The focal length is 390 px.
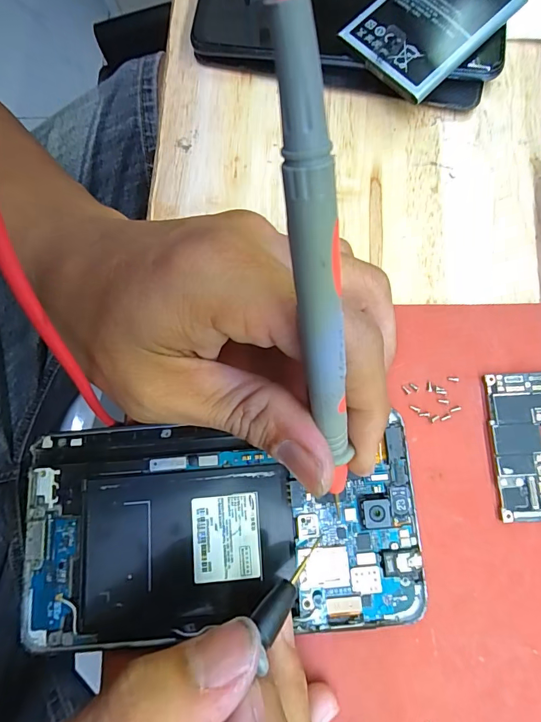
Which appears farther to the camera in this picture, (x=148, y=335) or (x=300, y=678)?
(x=300, y=678)

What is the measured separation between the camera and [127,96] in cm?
30.5

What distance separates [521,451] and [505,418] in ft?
0.044

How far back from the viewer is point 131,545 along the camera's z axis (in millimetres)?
162

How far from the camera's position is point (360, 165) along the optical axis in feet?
0.595

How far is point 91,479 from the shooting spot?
0.540 feet

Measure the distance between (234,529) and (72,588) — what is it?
0.210ft

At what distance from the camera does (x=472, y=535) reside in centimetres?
15.2

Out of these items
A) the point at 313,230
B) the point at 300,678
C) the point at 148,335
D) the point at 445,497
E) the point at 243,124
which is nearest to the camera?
the point at 313,230

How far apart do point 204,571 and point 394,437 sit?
0.291ft

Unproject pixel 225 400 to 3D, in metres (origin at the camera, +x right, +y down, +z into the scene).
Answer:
(-0.013, 0.011, 0.117)

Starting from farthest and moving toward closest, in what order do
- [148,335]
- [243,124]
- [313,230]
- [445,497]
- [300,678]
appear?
[243,124] → [445,497] → [300,678] → [148,335] → [313,230]

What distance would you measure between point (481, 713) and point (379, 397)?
12.9 centimetres

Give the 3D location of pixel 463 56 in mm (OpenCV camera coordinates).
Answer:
(91, -144, 167)

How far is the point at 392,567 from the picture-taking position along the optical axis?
0.148 meters

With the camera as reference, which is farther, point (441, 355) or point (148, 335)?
point (441, 355)

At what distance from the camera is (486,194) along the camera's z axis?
17.6 centimetres

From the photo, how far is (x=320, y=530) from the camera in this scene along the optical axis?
15.2 cm

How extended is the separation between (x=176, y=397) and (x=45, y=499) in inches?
3.56

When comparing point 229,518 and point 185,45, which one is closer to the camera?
point 229,518

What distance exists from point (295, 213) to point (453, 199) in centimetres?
14.4

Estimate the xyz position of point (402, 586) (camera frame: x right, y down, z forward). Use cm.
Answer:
(4.9, 8.2, 14.7)

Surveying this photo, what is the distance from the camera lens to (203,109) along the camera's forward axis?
19.4 cm
